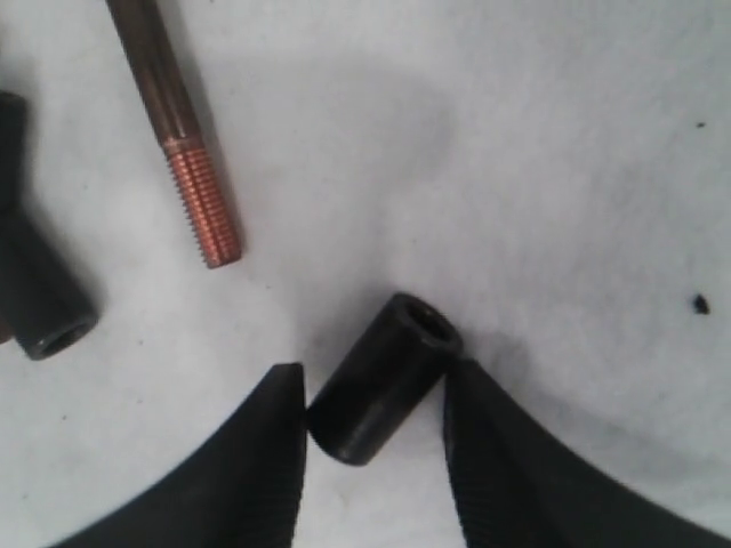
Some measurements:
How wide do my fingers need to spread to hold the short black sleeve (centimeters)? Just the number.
1.7

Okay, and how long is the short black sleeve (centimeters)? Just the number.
3.7

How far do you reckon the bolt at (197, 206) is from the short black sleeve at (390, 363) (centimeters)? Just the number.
5.4

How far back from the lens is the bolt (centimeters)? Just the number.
12.4

